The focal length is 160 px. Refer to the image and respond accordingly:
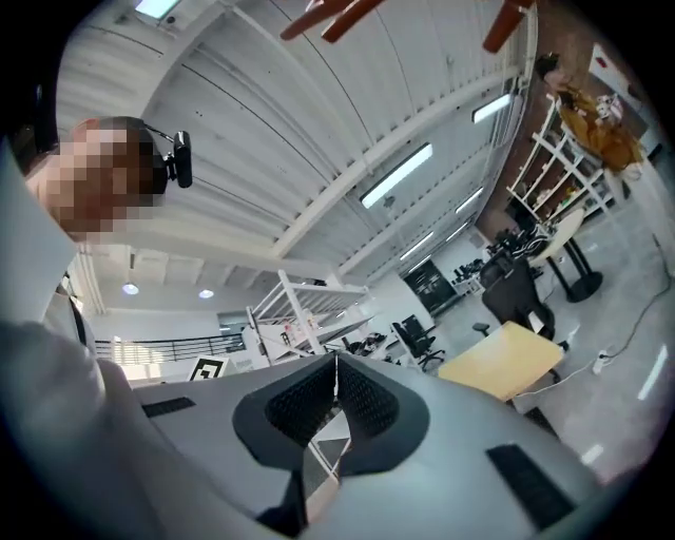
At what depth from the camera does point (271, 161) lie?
1330 millimetres

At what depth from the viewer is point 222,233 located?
1.666m

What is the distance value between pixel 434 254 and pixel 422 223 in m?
1.706

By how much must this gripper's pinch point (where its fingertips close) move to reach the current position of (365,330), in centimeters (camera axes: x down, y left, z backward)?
(104.0, -55.6, -283.0)

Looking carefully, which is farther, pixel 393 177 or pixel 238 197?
pixel 393 177

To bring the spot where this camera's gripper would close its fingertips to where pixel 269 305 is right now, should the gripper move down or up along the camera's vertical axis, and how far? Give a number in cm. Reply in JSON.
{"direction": "down", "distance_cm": 24.7}

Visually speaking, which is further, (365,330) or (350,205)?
(365,330)

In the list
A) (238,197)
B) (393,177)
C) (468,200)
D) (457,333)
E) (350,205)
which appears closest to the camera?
(238,197)

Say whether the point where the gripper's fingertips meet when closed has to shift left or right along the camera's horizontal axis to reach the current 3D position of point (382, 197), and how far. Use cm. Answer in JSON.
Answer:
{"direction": "right", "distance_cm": 81.1}

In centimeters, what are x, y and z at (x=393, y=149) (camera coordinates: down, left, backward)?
(-152.1, -69.8, -160.1)

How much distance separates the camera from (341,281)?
143.96 inches

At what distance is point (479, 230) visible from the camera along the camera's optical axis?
176.60 inches

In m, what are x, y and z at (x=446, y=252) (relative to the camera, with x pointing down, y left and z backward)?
(-0.744, -3.885, -4.981)

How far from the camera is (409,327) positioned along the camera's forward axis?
5.406 m

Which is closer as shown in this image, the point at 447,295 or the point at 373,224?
the point at 373,224

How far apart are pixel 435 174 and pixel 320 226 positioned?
8.721ft

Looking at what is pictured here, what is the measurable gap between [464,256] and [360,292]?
4729 millimetres

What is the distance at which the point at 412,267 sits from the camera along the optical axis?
555.0 cm

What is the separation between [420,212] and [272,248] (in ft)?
10.590

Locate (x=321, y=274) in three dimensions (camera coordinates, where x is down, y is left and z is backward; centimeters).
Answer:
(2.4, 32.1, -326.6)

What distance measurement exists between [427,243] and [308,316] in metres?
5.124

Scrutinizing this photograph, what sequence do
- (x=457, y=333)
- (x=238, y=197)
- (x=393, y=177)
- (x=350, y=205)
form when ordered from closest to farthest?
(x=238, y=197), (x=393, y=177), (x=350, y=205), (x=457, y=333)

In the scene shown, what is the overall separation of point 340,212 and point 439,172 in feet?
7.938

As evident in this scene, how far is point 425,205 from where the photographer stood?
10.493 feet

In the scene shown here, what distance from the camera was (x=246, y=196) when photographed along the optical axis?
4.894 feet

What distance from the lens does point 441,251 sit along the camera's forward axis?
5.074 m

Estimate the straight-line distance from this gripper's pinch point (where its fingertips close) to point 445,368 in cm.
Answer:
131.9
